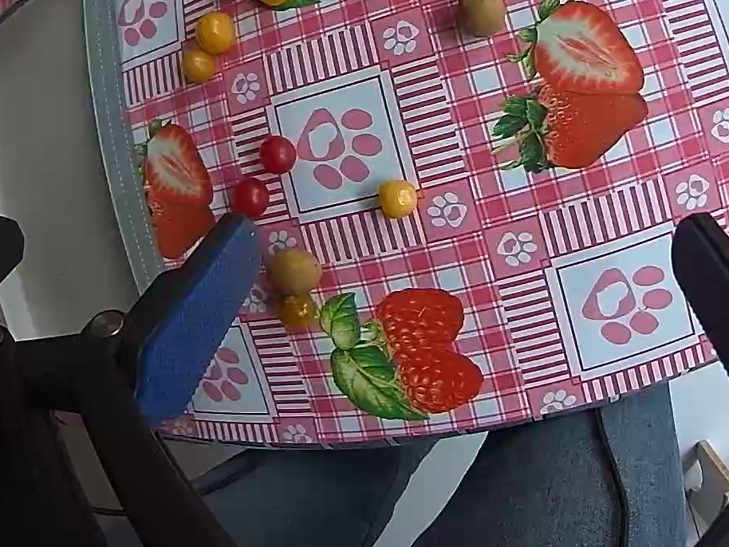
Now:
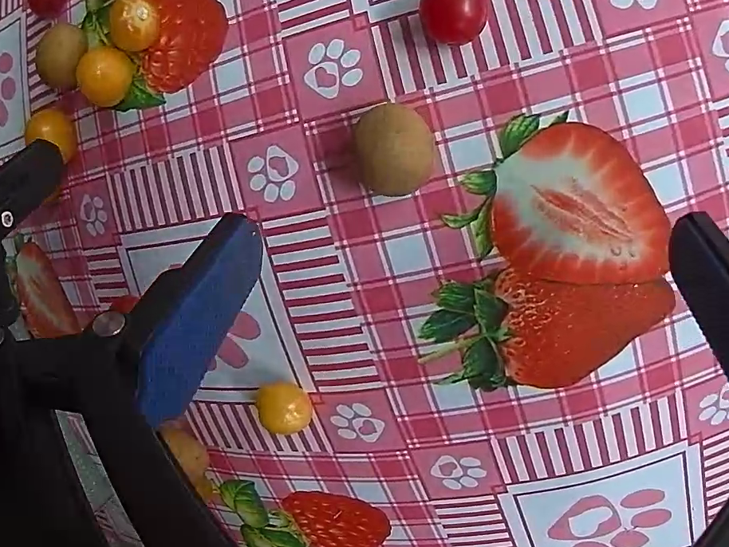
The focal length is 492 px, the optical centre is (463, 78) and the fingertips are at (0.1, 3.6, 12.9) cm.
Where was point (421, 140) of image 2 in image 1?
[498, 6]
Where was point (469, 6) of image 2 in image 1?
out of view
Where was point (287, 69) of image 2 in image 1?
out of view
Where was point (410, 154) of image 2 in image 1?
[493, 9]
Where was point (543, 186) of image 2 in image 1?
[564, 36]
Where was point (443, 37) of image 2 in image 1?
out of view
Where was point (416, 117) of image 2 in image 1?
out of view
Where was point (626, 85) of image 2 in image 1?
out of view
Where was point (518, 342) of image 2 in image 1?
[554, 134]
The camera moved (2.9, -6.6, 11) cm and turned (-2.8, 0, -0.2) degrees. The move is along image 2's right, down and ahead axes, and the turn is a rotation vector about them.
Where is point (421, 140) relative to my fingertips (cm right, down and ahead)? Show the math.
Same point in image 1: (498, 6)
Lens distortion: small
Without the rotation = (498, 6) rotated by (2.8, 0, 0.2) degrees = (499, -19)
Parallax in y = -19 − 140 = -159 px
Pixels from centre = -19 − 78 = -97 px
Depth = (focal length × move down − pixels from centre × move ahead) ÷ parallax = (492 × (-6.6) − (-97) × 11) ÷ (-159) = (-3247.2 − (-1067)) ÷ (-159) = -2180.2 ÷ (-159) = 13.7 cm
Right of the camera = (x − centre x) × depth ÷ focal length = (421 − 463) × 13.7 ÷ 492 = -1.2 cm
Down from the camera = (y − centre y) × depth ÷ focal length = (140 − 78) × 13.7 ÷ 492 = 1.7 cm
Offset = (right, down, depth) − fingertips = (-1.2, 1.7, 13.7) − (0.1, 3.6, 12.9) = (-1.3, -1.9, 0.8) cm
Between the fingers? maybe
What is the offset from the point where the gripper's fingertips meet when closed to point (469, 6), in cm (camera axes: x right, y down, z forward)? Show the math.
Same point in image 1: out of view, so can't triangulate
Depth ≈ 13.4 cm
Right of the camera = (x − centre x) × depth ÷ focal length = (469 − 463) × 13.4 ÷ 492 = 0.2 cm
Down from the camera = (y − centre y) × depth ÷ focal length = (6 − 78) × 13.4 ÷ 492 = -2.0 cm
Offset = (right, down, depth) − fingertips = (0.2, -2.0, 13.4) − (0.1, 3.6, 12.9) = (0.1, -5.6, 0.5) cm
Between the fingers? no
